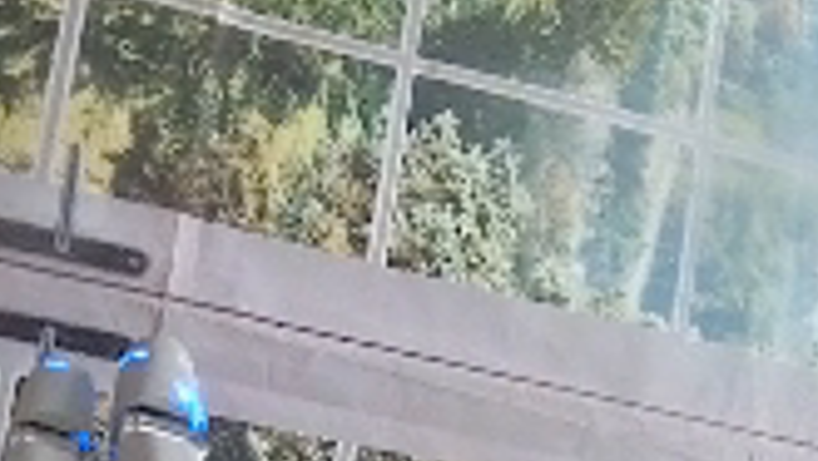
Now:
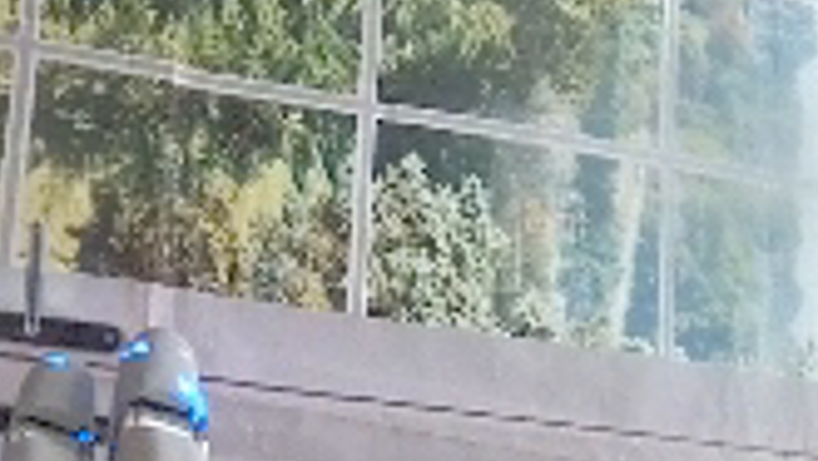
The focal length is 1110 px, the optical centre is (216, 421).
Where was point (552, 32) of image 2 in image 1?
[600, 2]
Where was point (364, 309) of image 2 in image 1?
[383, 259]
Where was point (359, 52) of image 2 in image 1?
[404, 6]
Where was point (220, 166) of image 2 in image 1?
[257, 105]
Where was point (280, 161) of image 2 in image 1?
[316, 106]
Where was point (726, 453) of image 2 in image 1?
[728, 435]
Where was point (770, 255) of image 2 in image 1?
[797, 244]
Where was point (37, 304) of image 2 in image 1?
[69, 223]
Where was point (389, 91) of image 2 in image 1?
[431, 47]
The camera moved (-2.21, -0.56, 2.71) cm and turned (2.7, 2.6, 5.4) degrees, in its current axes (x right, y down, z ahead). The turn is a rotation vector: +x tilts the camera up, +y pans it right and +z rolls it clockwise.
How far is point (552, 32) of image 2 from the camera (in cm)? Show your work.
Same point in image 1: (600, 2)
Lens distortion: small, but non-square pixels can throw off triangulation
Estimated depth ≈ 67.3 cm
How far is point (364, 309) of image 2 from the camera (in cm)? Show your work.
Same point in image 1: (383, 259)
Lens distortion: small, but non-square pixels can throw off triangulation
Estimated depth ≈ 62.7 cm
